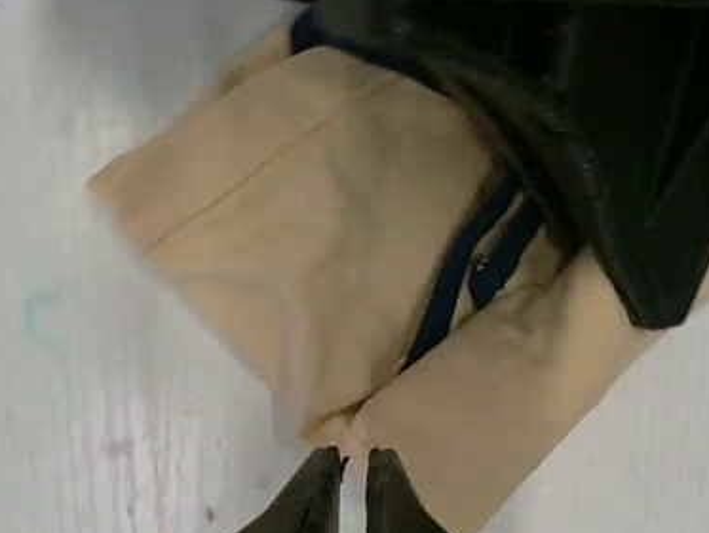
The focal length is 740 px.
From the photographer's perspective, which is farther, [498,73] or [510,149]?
[510,149]

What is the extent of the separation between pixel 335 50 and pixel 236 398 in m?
0.087

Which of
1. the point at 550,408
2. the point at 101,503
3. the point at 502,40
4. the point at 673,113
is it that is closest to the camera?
the point at 502,40

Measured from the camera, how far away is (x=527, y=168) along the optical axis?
0.163 m

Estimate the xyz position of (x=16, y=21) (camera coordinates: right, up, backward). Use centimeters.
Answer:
(-7.6, 5.4, -17.5)

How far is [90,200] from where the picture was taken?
0.591 feet

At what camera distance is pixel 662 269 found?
162mm

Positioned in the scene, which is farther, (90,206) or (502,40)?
(90,206)

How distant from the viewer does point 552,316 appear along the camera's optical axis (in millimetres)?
168

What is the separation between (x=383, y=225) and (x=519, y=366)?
1.85 inches

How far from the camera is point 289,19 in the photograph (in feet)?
0.595

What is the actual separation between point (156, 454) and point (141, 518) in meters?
0.018

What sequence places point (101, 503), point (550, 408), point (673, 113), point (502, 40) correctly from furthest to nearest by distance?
point (101, 503) → point (550, 408) → point (673, 113) → point (502, 40)

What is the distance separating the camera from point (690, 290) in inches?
6.67

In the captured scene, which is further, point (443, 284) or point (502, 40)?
point (443, 284)

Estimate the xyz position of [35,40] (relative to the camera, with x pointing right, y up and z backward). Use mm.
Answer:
(-72, 50, -176)

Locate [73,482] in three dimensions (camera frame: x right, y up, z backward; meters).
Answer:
(-0.070, -0.054, -0.185)

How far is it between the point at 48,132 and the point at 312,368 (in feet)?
0.269

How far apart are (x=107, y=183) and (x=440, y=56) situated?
102mm

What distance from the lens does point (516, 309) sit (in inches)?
6.92

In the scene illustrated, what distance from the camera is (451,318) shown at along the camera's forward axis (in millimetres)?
184

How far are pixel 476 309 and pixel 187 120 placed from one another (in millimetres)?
82

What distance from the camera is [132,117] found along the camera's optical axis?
180 mm
